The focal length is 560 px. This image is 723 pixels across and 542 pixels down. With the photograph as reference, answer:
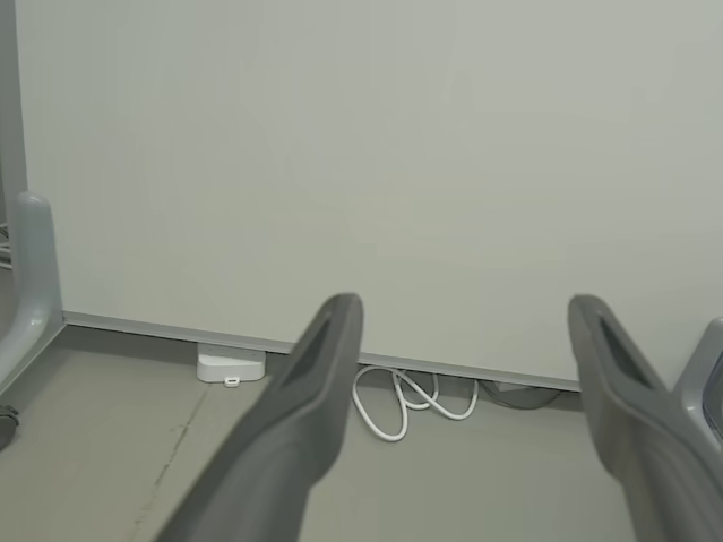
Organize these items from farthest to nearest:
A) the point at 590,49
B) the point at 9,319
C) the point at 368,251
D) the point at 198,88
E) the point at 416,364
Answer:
the point at 9,319, the point at 416,364, the point at 368,251, the point at 198,88, the point at 590,49

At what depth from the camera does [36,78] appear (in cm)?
68.0

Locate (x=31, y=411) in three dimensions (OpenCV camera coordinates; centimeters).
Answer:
(-40.7, 17.7, 78.3)

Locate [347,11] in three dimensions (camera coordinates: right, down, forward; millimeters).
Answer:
(-13, -280, 607)

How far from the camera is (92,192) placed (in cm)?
74.4

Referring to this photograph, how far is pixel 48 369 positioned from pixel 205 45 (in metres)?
0.502

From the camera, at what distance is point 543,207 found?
2.276 ft

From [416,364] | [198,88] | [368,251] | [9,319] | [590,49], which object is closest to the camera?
[590,49]

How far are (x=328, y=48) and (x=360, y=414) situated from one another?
0.504 meters

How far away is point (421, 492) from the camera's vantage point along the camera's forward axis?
0.726 meters

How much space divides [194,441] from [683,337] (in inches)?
28.20

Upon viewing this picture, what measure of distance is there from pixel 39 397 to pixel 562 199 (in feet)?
2.383

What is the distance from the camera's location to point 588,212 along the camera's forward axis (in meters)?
0.691

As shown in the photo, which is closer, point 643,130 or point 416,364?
point 643,130

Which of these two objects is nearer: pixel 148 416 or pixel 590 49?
pixel 590 49

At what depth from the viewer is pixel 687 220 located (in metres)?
0.681

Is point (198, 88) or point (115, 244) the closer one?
point (198, 88)

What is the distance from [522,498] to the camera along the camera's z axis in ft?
2.398

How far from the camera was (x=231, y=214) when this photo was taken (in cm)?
74.1

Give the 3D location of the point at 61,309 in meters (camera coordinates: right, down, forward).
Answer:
(-0.394, 0.052, 0.835)

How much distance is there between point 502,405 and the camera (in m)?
0.888

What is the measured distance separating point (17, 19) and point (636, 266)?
2.590 ft

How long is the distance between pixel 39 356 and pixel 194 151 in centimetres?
39.8
